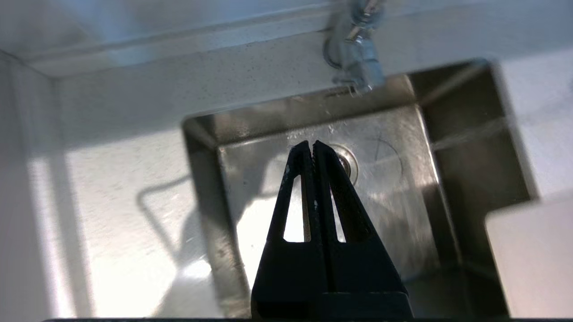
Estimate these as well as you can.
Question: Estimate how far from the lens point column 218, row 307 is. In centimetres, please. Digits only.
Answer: 39.4

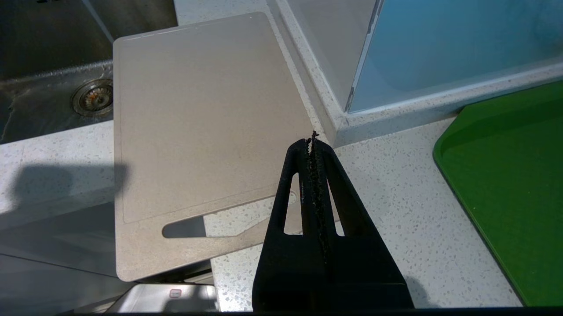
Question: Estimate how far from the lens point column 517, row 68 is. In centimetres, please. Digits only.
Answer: 35.4

